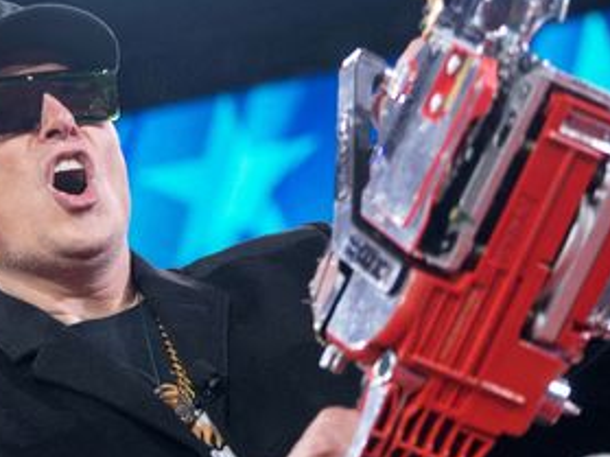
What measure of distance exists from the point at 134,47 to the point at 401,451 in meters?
4.34

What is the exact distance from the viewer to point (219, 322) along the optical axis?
2.48 metres

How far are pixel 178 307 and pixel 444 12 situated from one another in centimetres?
69

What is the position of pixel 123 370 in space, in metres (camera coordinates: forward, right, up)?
(2.41, -0.20, -0.16)

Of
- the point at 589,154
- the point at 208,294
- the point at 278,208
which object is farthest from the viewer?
the point at 278,208

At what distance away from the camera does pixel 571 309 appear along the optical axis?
1845 mm

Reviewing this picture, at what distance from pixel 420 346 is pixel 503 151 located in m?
0.18

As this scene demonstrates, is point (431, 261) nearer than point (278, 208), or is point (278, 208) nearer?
point (431, 261)

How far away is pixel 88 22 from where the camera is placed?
8.50ft

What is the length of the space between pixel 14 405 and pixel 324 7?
3676 mm

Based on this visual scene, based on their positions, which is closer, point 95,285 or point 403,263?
point 403,263

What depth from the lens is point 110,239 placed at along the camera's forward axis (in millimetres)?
2530

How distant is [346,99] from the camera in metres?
1.98

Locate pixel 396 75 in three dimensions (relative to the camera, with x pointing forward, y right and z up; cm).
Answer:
(193, 8, 14)

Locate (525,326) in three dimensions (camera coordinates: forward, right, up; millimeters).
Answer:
(1870, 190, -85)

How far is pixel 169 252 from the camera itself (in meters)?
5.91

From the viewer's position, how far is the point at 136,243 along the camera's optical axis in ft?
19.7

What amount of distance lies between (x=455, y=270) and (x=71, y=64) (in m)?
0.90

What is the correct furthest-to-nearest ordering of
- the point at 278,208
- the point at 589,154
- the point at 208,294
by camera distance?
the point at 278,208 → the point at 208,294 → the point at 589,154

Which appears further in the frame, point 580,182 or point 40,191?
point 40,191

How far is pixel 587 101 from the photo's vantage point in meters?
1.82

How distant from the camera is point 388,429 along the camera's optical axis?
1.87 meters

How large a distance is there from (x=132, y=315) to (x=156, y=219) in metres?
3.39
